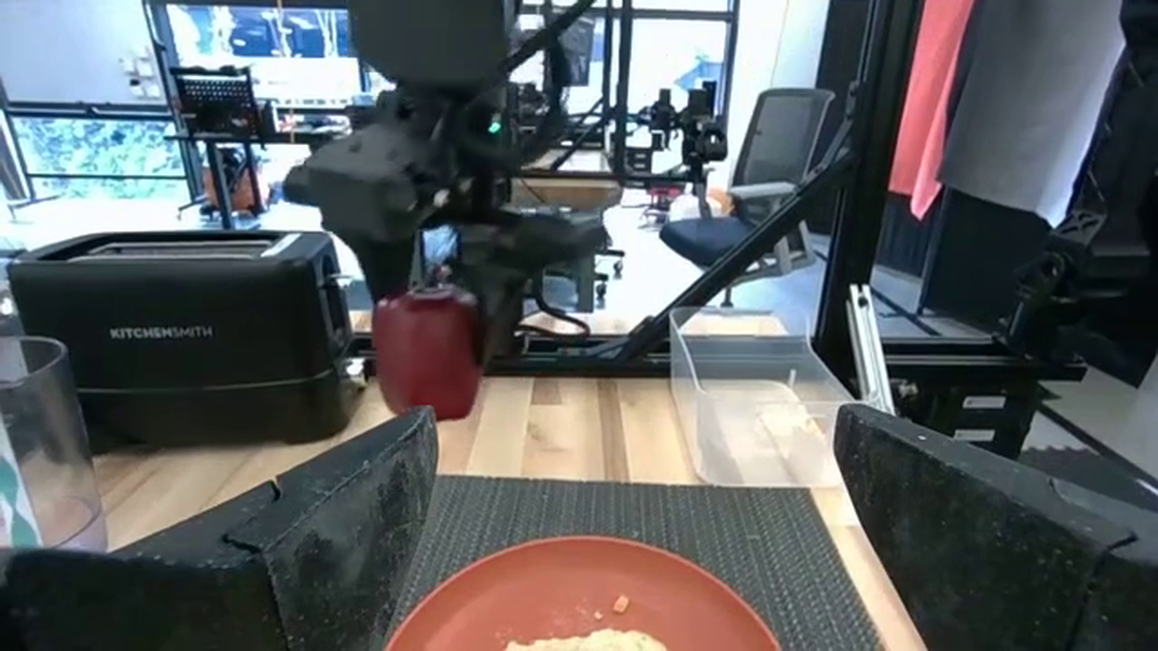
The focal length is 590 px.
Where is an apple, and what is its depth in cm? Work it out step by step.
Position in the image: (429, 353)
Edges: (375, 349), (482, 349)
Span in the image = 482 − 375 = 107 px
Real span ≈ 6.1 cm
Distance from the camera = focal length × real span ÷ span in the image = 590 × 6.1 ÷ 107 = 33.6 cm
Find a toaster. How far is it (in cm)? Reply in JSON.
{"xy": [181, 335], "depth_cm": 45.0}
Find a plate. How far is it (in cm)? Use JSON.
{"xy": [597, 606], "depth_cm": 33.6}
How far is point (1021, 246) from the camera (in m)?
2.626
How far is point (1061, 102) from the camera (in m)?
2.329
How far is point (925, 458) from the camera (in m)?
0.082
